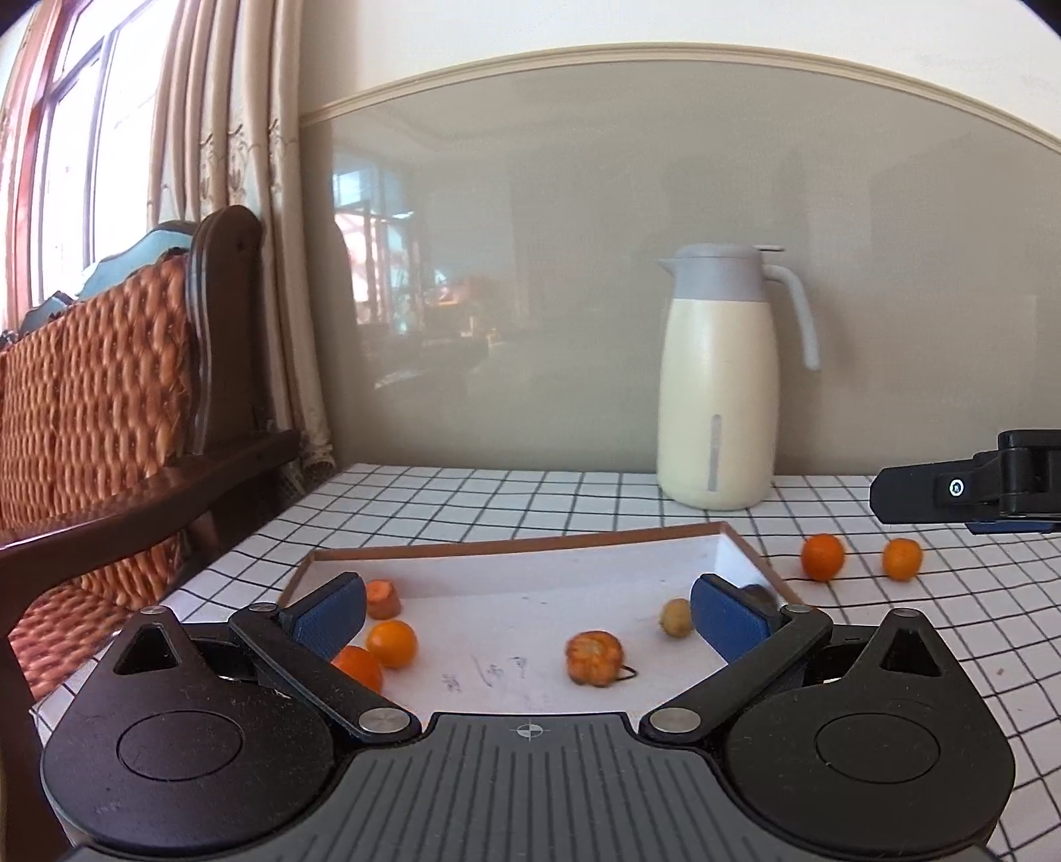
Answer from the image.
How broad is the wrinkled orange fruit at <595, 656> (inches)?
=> 1.4 inches, roughly.
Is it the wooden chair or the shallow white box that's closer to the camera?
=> The nearer one is the shallow white box.
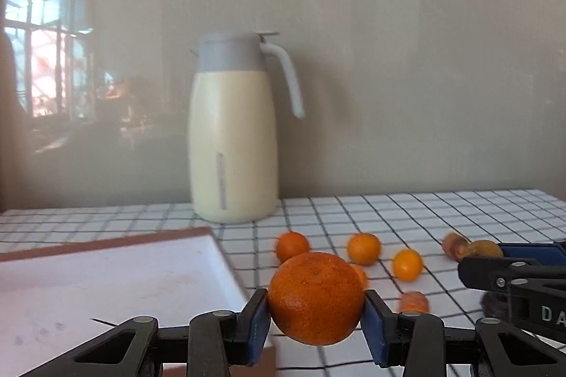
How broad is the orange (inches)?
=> 1.4 inches, roughly.
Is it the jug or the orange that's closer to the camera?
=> The nearer one is the orange.
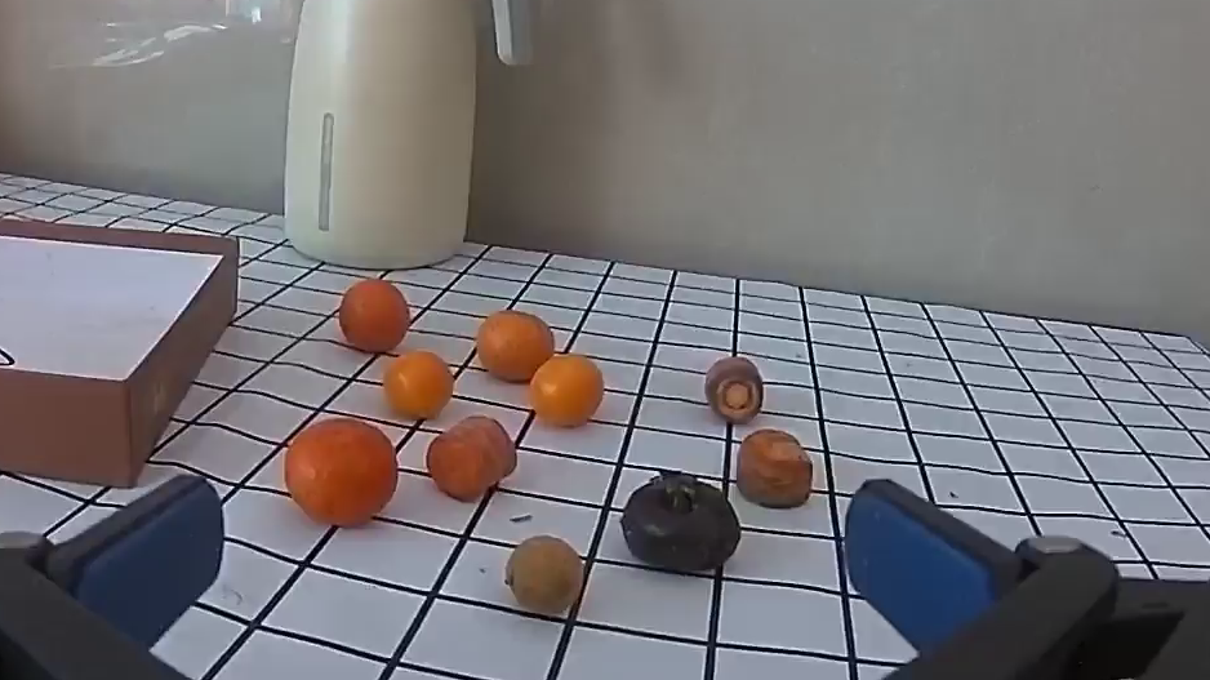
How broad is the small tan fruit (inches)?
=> 1.0 inches, roughly.
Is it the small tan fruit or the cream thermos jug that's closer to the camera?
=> The nearer one is the small tan fruit.
